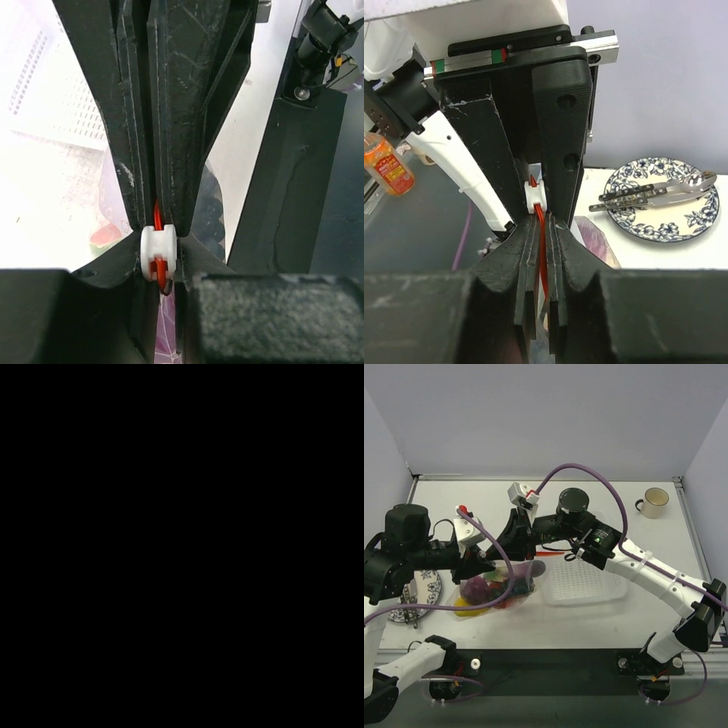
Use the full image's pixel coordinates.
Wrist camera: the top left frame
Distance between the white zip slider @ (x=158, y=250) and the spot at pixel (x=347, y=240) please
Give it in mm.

512 millimeters

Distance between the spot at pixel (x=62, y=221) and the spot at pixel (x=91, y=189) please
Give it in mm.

71 millimeters

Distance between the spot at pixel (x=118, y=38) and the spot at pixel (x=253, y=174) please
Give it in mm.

473 millimeters

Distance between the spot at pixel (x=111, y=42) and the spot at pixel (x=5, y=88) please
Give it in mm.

567 millimeters

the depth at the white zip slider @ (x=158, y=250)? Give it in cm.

8.8 centimeters

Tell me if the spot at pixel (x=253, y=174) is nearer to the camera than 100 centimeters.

yes

